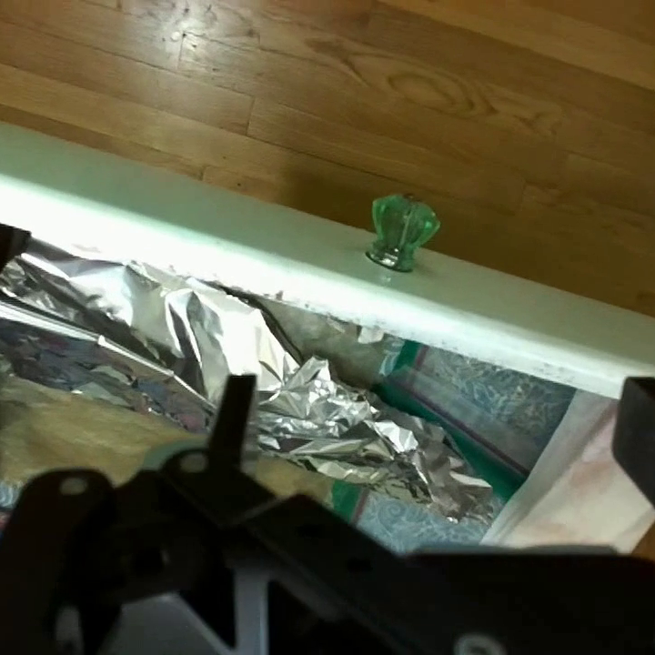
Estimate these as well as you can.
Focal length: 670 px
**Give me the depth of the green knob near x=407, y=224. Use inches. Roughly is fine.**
12 inches

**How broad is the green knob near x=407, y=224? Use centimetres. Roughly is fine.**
3 centimetres

